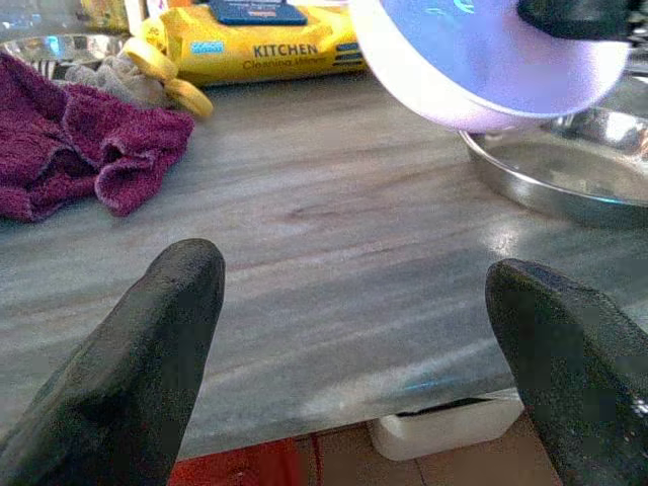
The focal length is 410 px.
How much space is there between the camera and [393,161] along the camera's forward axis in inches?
11.89

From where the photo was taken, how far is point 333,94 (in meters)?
0.41

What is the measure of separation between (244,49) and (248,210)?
21.5 cm

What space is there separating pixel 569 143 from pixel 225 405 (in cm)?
31.5

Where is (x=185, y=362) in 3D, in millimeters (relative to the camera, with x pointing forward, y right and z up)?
(76, -27, -23)

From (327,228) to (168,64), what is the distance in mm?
174

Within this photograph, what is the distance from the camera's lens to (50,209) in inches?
9.19

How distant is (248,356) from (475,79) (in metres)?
0.17

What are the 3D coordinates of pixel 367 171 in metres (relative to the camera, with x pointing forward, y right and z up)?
(0.289, 0.026, 0.049)

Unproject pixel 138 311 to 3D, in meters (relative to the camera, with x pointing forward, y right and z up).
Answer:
(0.067, -0.032, -0.012)

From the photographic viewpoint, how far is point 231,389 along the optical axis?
15.6cm

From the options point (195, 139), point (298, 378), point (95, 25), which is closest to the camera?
point (298, 378)

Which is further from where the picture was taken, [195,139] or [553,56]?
[195,139]

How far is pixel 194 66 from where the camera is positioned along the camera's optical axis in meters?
0.37

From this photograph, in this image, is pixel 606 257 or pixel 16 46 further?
pixel 16 46

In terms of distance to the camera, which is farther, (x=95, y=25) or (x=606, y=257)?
(x=95, y=25)

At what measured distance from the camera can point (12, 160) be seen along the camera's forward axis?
0.23 metres

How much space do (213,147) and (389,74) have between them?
171 millimetres

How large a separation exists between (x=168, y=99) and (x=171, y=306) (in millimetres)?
317

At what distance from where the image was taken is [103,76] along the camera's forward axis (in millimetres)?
338

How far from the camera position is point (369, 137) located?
33.4 cm

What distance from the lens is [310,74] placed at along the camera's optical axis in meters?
0.44

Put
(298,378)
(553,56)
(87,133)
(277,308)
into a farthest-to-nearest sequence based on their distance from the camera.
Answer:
(87,133), (553,56), (277,308), (298,378)
